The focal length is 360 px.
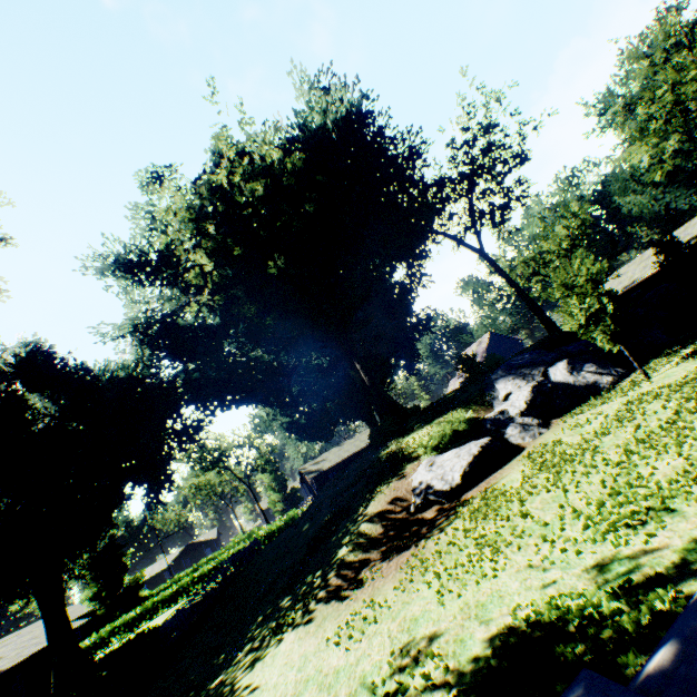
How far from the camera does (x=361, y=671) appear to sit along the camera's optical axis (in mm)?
5761

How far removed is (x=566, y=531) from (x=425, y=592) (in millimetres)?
2881

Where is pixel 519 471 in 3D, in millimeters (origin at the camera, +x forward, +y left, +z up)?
(10864, -5217, -3755)

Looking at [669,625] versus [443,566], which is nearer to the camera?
[669,625]

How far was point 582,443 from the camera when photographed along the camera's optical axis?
10098 millimetres

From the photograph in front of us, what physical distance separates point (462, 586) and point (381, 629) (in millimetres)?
1740

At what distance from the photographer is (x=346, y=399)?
4469 centimetres

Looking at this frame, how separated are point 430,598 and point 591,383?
42.1 ft

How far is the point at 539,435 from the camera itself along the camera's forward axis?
548 inches

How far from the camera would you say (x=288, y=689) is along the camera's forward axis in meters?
6.77

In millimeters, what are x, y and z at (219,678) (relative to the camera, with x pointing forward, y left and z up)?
(10242, 3692, -9492)

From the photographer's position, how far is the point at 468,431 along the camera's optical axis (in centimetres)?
1524

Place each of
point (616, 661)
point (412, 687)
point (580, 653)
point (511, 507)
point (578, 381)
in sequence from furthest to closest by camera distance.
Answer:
point (578, 381), point (511, 507), point (412, 687), point (580, 653), point (616, 661)

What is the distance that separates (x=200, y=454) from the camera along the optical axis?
61.6 metres

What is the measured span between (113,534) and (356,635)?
218 feet

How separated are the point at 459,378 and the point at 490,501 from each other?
69410 millimetres

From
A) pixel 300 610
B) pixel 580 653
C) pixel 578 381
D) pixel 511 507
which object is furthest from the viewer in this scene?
pixel 578 381

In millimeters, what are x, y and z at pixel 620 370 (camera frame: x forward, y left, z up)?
(15331, -11724, -938)

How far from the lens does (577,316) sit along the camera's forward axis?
12.7 meters

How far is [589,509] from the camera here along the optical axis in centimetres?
642

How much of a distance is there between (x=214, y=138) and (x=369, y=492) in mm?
21310

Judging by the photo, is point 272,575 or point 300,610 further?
point 272,575

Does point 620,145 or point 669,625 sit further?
point 620,145
